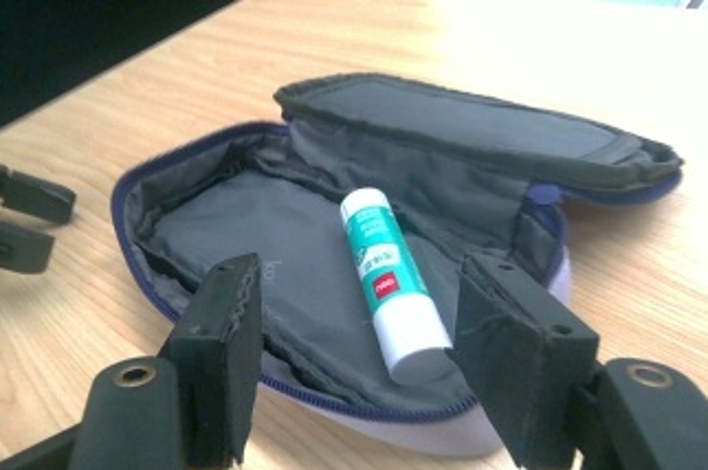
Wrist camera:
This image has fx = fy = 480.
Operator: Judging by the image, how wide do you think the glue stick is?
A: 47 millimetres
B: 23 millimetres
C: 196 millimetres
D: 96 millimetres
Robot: B: 23 millimetres
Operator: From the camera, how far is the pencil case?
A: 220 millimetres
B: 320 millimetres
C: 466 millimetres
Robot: A: 220 millimetres
